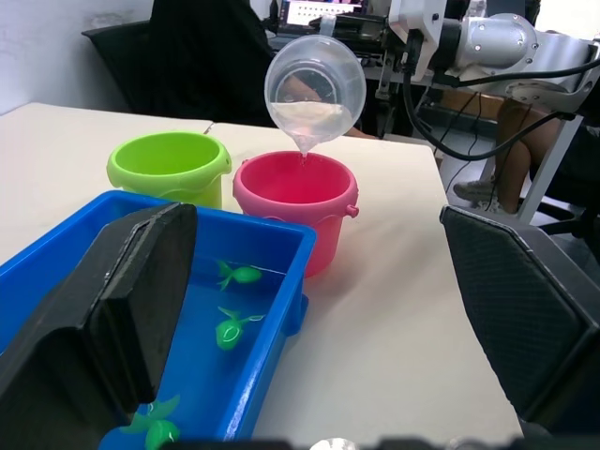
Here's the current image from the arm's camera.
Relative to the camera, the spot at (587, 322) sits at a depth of 2 inches.
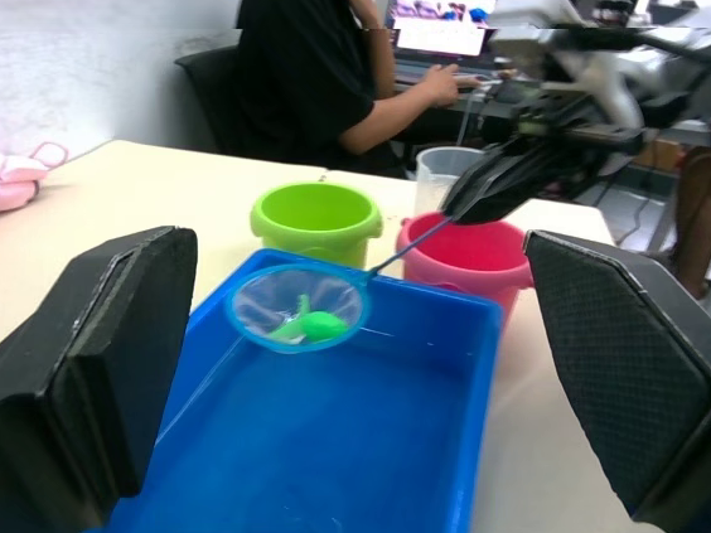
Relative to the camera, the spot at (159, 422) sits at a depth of 3 inches.
